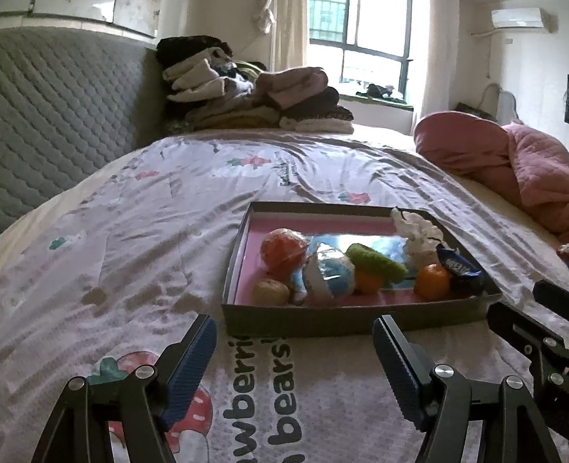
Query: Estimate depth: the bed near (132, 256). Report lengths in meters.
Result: 0.302 meters
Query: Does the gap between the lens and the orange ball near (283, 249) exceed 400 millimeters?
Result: no
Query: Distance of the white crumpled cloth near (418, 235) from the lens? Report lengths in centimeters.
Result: 28.4 centimeters
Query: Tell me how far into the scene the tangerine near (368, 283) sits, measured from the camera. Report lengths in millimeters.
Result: 252 millimeters
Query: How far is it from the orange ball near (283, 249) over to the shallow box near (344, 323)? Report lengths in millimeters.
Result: 93 millimeters
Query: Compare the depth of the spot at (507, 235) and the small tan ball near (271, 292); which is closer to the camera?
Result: the small tan ball near (271, 292)
